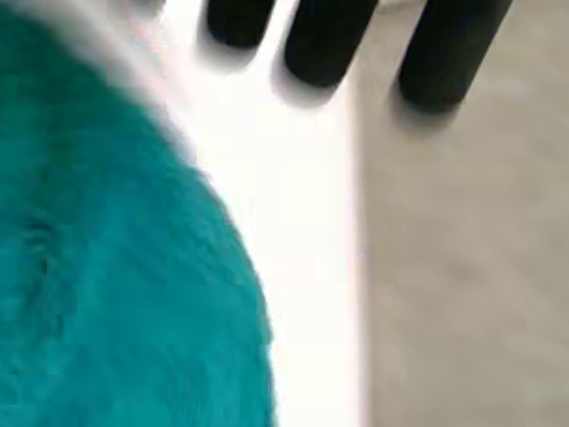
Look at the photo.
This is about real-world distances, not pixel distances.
straight-line distance the spot at x=326, y=336 to the spot at x=231, y=124	231mm.
foreground pick, the spot at x=356, y=246 vs the spot at x=281, y=227	The spot at x=281, y=227.
the spot at x=302, y=293 or the spot at x=231, y=124 in front	The spot at x=231, y=124.
